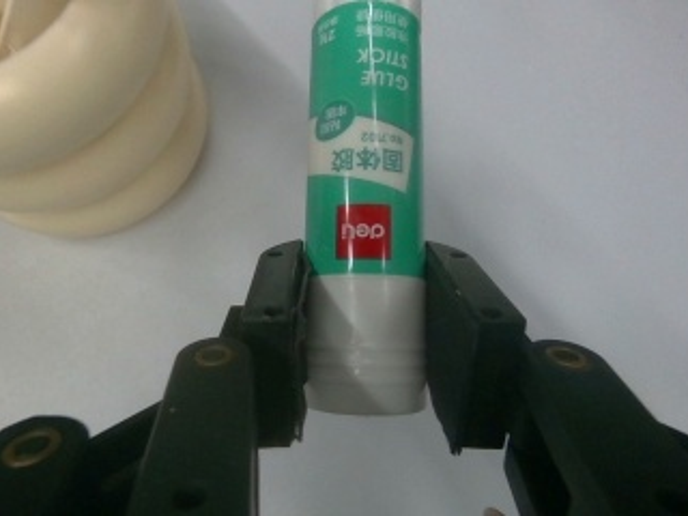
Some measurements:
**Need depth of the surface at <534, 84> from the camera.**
23 centimeters from the camera.

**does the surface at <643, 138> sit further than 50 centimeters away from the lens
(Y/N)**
N

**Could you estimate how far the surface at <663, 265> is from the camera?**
Roughly 21 centimeters from the viewpoint.

